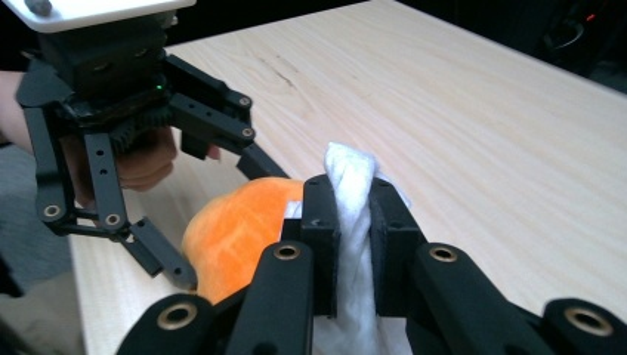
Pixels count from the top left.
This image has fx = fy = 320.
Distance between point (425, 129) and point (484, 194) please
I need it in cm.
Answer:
Looks like 9.7 cm.
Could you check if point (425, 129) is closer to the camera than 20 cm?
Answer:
No.
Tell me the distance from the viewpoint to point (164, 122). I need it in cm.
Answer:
I'd say 17.7 cm.
